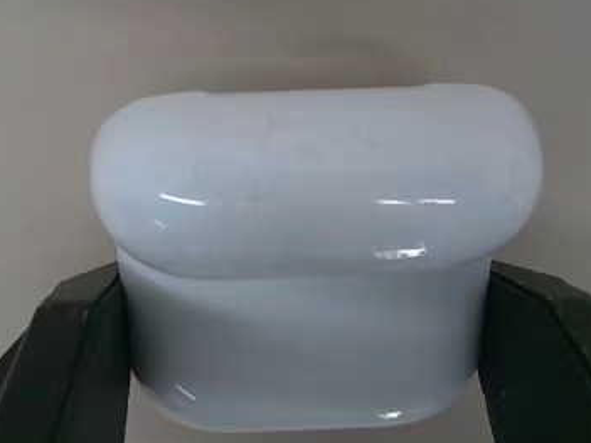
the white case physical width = 4.6 centimeters
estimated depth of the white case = 7.7 centimeters
